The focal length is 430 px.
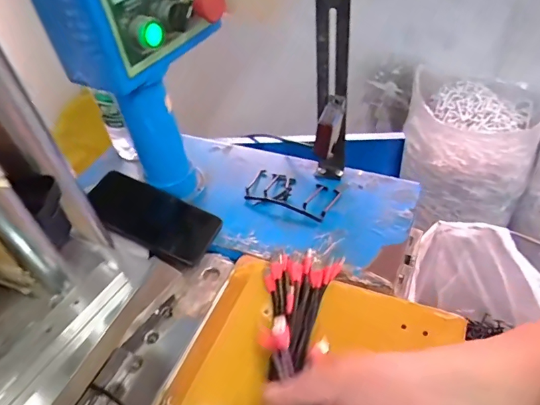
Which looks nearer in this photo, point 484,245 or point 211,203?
point 211,203

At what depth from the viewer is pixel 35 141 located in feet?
1.243

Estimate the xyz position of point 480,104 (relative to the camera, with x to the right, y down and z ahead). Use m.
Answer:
(0.519, -0.241, 1.031)

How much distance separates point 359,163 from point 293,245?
0.842 feet

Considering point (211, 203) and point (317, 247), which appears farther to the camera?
point (211, 203)

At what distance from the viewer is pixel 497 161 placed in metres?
1.000

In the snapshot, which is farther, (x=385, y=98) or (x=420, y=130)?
(x=385, y=98)

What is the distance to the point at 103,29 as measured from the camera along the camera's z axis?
1.303ft

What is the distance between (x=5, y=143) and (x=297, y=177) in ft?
1.142

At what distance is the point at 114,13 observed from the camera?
15.44 inches

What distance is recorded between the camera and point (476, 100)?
1.035m

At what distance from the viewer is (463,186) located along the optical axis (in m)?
1.049

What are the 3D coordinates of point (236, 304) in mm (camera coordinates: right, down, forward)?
(-37, 112, 471)

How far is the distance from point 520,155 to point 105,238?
3.079 ft

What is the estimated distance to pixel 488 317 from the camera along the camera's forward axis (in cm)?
94.6

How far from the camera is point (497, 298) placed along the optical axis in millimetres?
901

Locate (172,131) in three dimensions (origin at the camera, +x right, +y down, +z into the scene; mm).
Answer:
(-117, -86, 528)

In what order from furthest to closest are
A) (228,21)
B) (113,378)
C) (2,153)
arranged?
(228,21)
(113,378)
(2,153)

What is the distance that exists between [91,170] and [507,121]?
94.1cm

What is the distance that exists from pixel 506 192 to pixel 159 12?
3.108ft

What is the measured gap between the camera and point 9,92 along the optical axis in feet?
1.144

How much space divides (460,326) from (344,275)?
130mm

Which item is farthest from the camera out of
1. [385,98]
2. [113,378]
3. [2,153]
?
[385,98]
